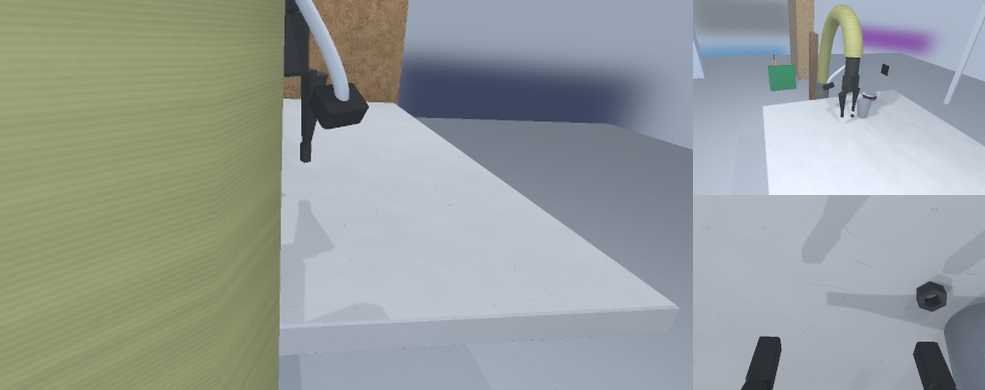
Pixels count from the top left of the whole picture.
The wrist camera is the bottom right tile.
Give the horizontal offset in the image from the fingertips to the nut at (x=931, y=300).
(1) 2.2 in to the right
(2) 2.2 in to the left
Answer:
1
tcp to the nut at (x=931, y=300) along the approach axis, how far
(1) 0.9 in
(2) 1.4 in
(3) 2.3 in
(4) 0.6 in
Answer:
2
